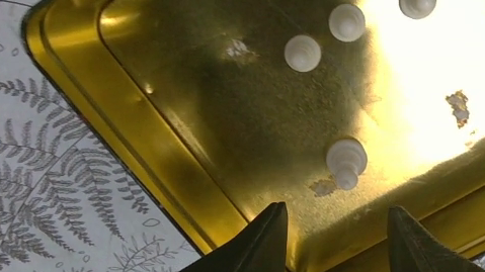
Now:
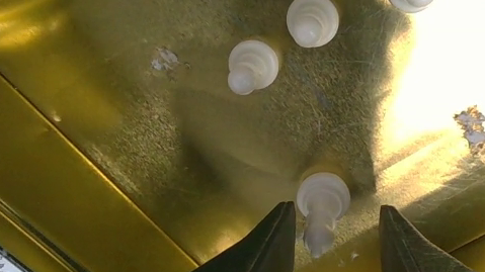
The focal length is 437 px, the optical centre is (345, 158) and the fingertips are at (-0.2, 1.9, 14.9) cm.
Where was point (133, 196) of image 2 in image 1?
[198, 156]
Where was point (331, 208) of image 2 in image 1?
[353, 165]
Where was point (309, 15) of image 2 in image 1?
[346, 18]
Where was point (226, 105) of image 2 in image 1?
[278, 84]
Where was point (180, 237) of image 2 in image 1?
[231, 192]
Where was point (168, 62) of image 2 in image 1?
[239, 50]
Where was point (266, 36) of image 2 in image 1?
[312, 33]
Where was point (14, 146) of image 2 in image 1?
[123, 106]
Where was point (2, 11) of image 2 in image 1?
[121, 9]
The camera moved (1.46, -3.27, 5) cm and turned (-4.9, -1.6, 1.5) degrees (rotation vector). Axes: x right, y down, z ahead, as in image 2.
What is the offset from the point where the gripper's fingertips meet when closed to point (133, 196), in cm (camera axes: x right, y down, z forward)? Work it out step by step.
In image 1: (198, 156)
Lens distortion: small
Corrected for the turn = (198, 156) rotated by (4.9, 1.6, -1.5) degrees = (210, 122)
Disparity in x = 210 - 133 = 77 px
Pixels from centre = 210 - 345 = -135 px
Depth = (focal length × move right - pixels from centre × move ahead) / disparity = (437 × 1.46 - (-135) × 5) / 77 = (638.02 - (-675)) / 77 = 1313.02 / 77 = 17.1 cm
Right of the camera = (x - centre x) × depth / focal length = (133 - 345) × 17.1 / 437 = -8.3 cm
Down from the camera = (y - centre y) × depth / focal length = (196 - 158) × 17.1 / 437 = 1.5 cm
Offset = (right, down, depth) - fingertips = (-8.3, 1.5, 17.1) - (-0.2, 1.9, 14.9) = (-8.1, -0.4, 2.2) cm
Between the fingers? no
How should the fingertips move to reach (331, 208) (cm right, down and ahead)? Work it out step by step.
In image 1: (353, 165)
Lens distortion: small
Corrected for the turn = (353, 165) rotated by (4.9, 1.6, -1.5) degrees = (365, 127)
Disparity in y = 127 - 208 = -81 px
Pixels from centre = 127 - 158 = -31 px
Depth = (focal length × move down - pixels from centre × move ahead) / disparity = (437 × (-3.27) - (-31) × 5) / (-81) = (-1428.99 - (-155)) / (-81) = -1273.99 / (-81) = 15.7 cm
Right of the camera = (x - centre x) × depth / focal length = (331 - 345) × 15.7 / 437 = -0.5 cm
Down from the camera = (y - centre y) × depth / focal length = (208 - 158) × 15.7 / 437 = 1.8 cm
Offset = (right, down, depth) - fingertips = (-0.5, 1.8, 15.7) - (-0.2, 1.9, 14.9) = (-0.3, -0.1, 0.8) cm
Between the fingers? maybe
